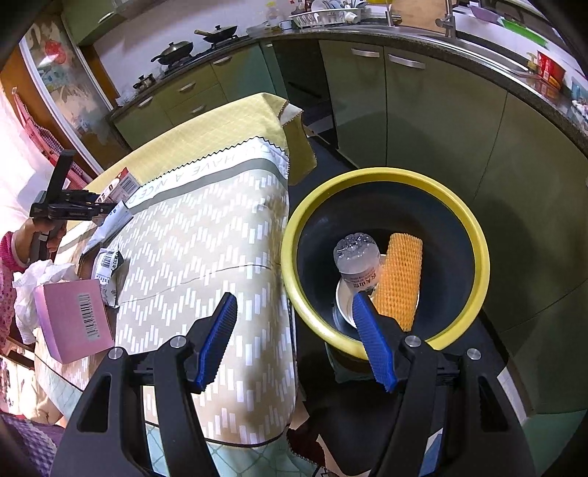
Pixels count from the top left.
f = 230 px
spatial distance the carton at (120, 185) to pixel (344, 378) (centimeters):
76.8
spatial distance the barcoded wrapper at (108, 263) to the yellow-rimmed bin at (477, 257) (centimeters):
41.7
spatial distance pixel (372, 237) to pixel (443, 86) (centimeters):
47.3
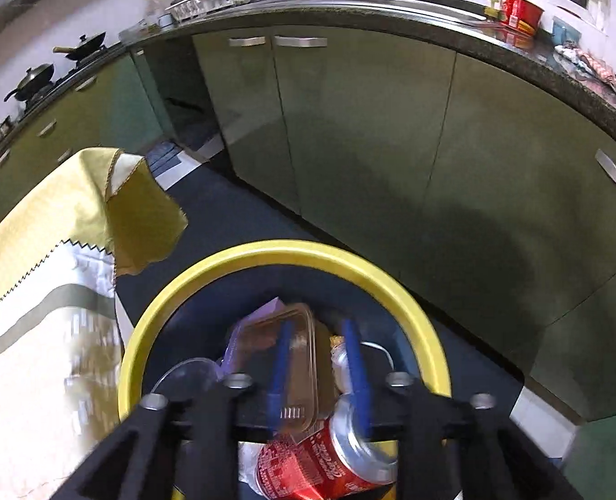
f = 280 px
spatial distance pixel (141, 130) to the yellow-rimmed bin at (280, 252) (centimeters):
178.9
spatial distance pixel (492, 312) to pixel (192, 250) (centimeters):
108.7
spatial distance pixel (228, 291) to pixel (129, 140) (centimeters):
175.9
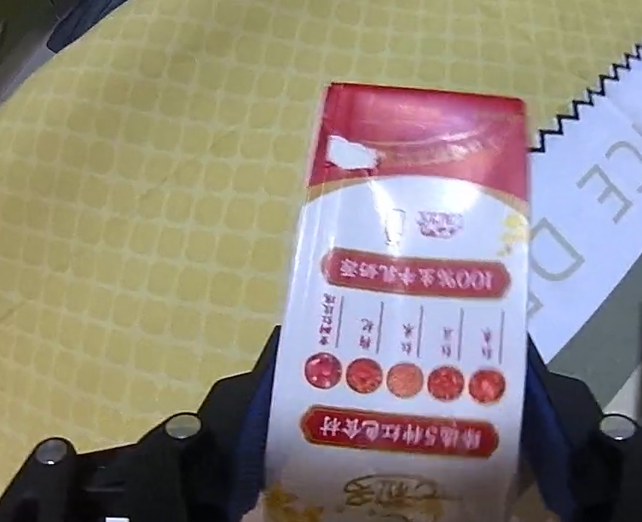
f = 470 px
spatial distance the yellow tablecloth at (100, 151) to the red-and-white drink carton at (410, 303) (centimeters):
12.0
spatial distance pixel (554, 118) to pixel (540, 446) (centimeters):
11.1
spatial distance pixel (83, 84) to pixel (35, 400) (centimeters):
11.4
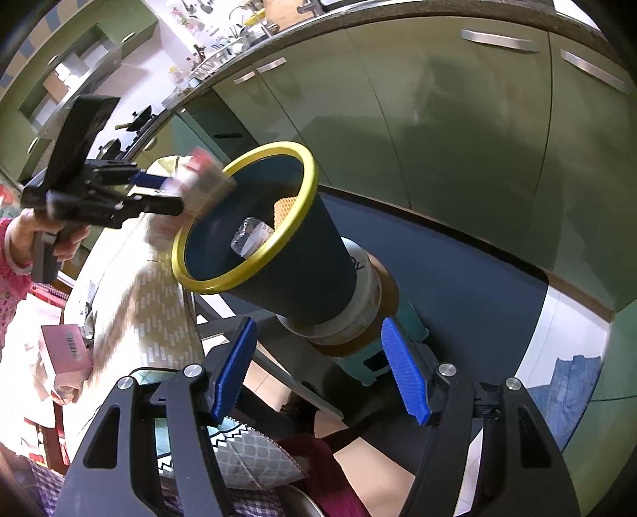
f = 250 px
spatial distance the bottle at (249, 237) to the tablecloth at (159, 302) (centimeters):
18.5
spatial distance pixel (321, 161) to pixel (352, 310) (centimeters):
73.9
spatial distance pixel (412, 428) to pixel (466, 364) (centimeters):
25.9
